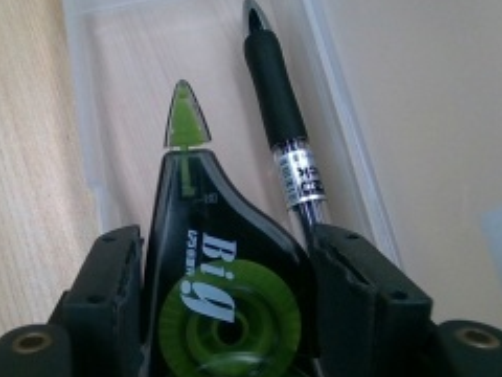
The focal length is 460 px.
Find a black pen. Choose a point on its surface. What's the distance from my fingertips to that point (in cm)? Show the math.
Where the fingertips would meet: at (223, 254), depth ≈ 11.2 cm
Black pen: at (279, 107), depth ≈ 13.8 cm
Forward = object depth − fingertip depth = 13.8 − 11.2 = 2.6 cm
Right of the fingertips ≈ 1.9 cm
Down from the fingertips ≈ -4.3 cm
Distance = √(forward² + right² + down²) = √(2.6² + 1.9² + (-4.3)²) = 5.4 cm
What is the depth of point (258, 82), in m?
0.143
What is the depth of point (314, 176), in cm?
13.5
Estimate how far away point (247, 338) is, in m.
0.089
